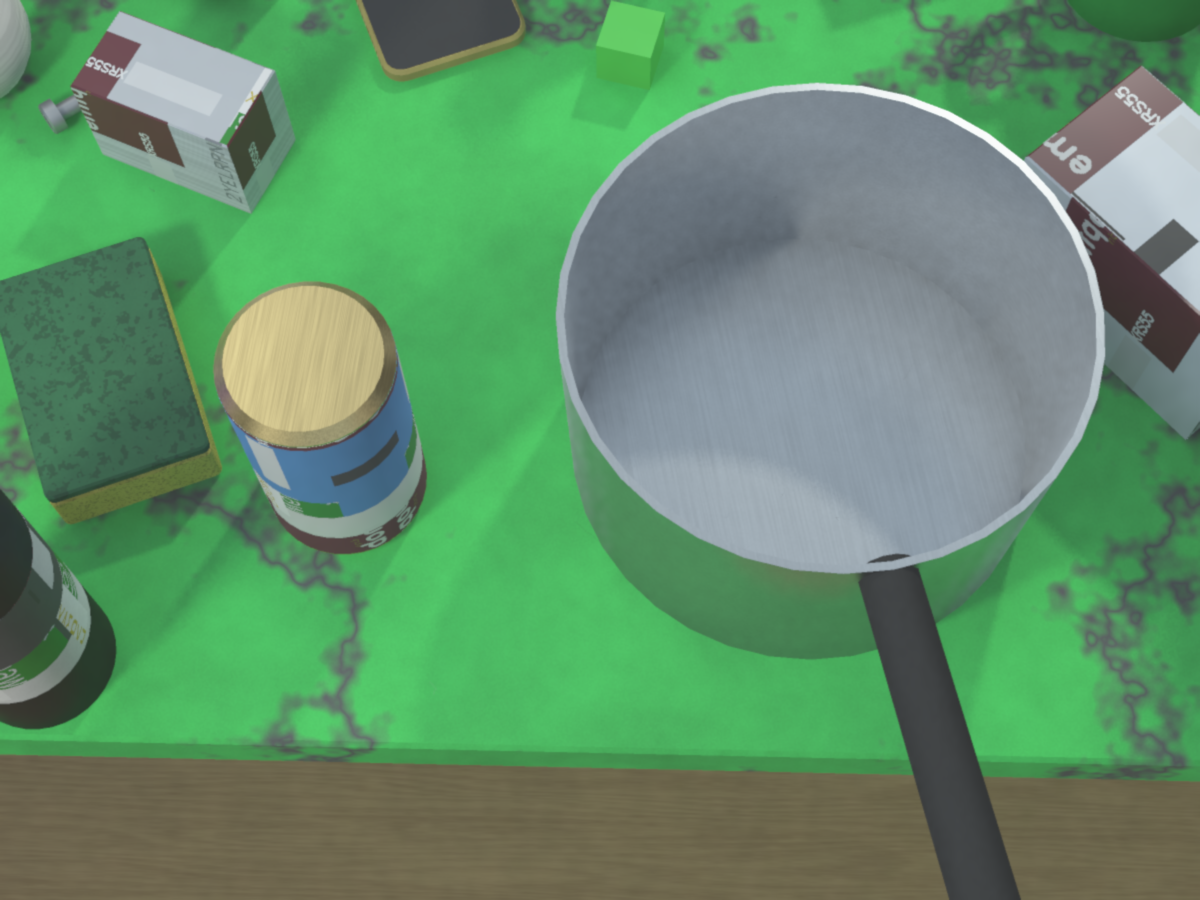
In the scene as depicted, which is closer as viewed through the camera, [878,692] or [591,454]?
[591,454]

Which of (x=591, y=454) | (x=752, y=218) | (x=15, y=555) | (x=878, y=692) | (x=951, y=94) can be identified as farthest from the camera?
(x=951, y=94)

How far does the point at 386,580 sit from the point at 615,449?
0.110m

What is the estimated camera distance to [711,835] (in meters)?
1.383

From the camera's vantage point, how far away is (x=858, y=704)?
0.730 m

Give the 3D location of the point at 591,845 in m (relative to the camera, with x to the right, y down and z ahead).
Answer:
(-0.006, 0.298, 1.381)

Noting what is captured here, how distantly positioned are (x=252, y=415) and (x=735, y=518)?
213 millimetres

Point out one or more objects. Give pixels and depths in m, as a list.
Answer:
- block (630,45): 0.822 m
- can (323,415): 0.647 m

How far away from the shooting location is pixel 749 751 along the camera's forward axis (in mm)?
723

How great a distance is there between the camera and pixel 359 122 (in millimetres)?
838

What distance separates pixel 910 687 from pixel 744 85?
34.3 centimetres

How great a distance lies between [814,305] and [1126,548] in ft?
0.545

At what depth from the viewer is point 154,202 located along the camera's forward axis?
32.38 inches

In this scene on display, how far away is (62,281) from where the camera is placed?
772 millimetres

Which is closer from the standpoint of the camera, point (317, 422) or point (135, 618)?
point (317, 422)

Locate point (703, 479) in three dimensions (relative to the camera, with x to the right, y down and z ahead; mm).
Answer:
(43, 12, 764)

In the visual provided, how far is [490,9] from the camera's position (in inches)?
33.52

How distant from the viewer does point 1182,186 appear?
72.7 centimetres
